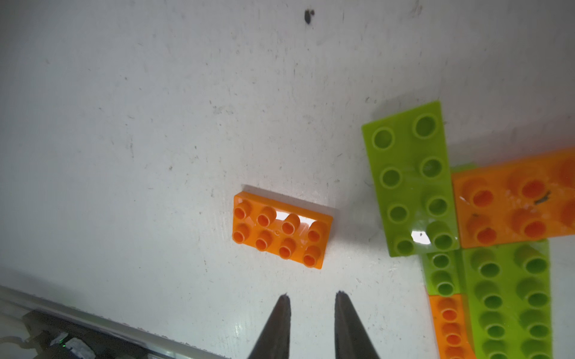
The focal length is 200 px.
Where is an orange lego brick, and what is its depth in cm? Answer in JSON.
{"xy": [276, 227], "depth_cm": 12.2}
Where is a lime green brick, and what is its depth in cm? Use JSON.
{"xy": [404, 138], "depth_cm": 8.7}
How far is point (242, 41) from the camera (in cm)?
10.8
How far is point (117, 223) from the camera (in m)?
0.170
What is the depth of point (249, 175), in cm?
12.8
